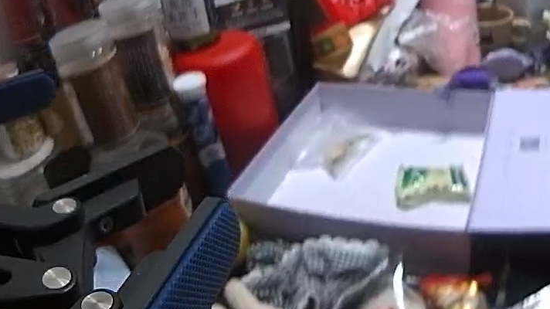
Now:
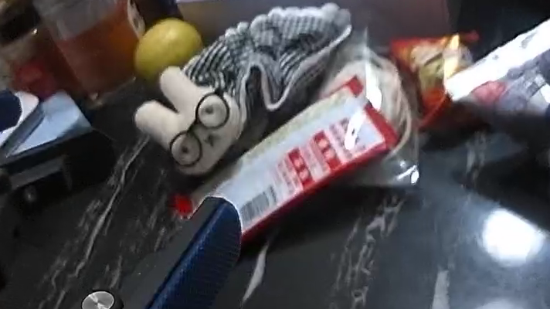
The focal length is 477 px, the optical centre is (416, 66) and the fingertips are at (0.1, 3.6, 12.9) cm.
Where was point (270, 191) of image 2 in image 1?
out of view
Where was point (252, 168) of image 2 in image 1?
out of view
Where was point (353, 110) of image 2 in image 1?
out of view
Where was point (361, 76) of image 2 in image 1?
out of view
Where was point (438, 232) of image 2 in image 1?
out of view
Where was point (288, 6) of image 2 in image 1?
[336, 236]
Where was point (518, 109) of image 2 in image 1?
out of view
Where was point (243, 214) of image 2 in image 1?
out of view
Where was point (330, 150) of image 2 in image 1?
out of view
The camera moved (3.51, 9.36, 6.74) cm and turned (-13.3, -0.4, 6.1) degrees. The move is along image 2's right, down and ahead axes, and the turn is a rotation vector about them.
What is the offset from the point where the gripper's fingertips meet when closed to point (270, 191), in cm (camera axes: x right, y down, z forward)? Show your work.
Same point in image 1: out of view, so can't triangulate
Depth ≈ 23.6 cm
Right of the camera ≈ -7.7 cm
Down from the camera ≈ 6.6 cm
Offset = (right, down, depth) − fingertips = (-7.7, 6.6, 23.6) − (0.1, 3.6, 12.9) = (-7.8, 3.0, 10.7) cm
Between the fingers? no
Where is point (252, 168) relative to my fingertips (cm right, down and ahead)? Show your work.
Same point in image 1: out of view, so can't triangulate
Depth ≈ 25.1 cm
Right of the camera ≈ -9.2 cm
Down from the camera ≈ 5.7 cm
Offset = (right, down, depth) − fingertips = (-9.2, 5.7, 25.1) − (0.1, 3.6, 12.9) = (-9.3, 2.1, 12.2) cm
Between the fingers? no
